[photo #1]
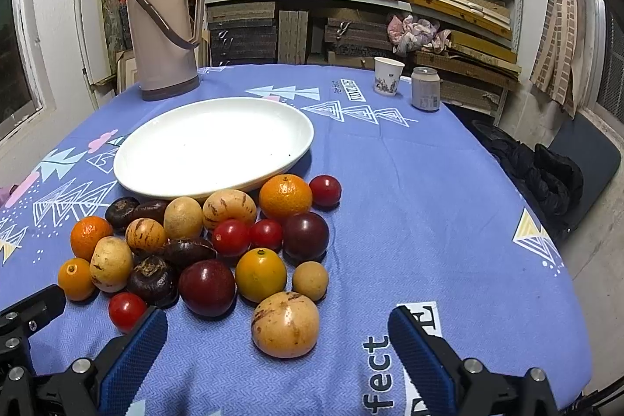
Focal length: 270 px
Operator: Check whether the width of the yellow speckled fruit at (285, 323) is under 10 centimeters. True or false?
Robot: True.
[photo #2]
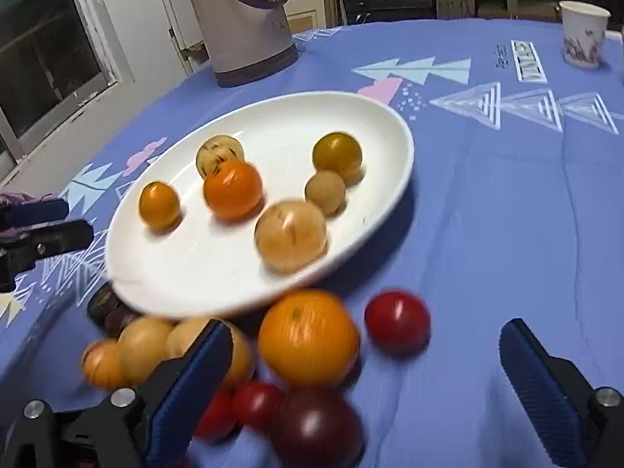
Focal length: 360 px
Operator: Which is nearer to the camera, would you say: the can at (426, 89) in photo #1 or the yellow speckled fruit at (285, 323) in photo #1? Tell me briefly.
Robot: The yellow speckled fruit.
